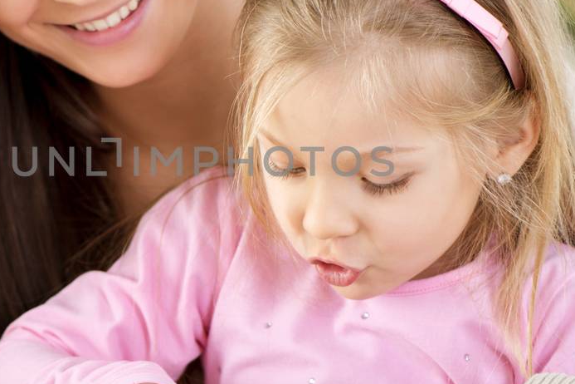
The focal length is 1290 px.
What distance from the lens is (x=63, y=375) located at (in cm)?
106

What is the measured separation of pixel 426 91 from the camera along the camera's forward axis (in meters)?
1.04

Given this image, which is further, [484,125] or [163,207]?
[163,207]

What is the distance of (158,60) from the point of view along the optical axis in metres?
1.36

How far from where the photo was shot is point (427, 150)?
1.04 metres

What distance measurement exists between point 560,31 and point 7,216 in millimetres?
620

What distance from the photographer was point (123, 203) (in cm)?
153

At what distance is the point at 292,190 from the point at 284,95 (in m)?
0.08

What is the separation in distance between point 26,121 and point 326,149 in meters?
0.54

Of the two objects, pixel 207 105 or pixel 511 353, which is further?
pixel 207 105

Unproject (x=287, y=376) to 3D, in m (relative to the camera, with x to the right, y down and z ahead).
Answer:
(0.00, 0.16, 1.15)

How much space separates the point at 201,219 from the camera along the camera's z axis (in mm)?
1243

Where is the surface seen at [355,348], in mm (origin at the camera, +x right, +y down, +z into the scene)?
(59, 137, 1144)

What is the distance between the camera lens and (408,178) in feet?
3.40

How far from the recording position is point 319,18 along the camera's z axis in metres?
1.06

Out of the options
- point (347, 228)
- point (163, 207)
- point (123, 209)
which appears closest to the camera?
point (347, 228)

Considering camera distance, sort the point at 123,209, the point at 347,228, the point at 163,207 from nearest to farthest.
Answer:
the point at 347,228
the point at 163,207
the point at 123,209

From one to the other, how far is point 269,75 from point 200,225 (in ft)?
0.71

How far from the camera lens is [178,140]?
5.09 feet

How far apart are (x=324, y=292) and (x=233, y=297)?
0.28 feet

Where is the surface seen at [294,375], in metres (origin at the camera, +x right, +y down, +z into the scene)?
(0.01, 0.16, 1.15)

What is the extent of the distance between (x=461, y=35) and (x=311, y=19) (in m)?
0.12

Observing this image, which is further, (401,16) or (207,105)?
(207,105)
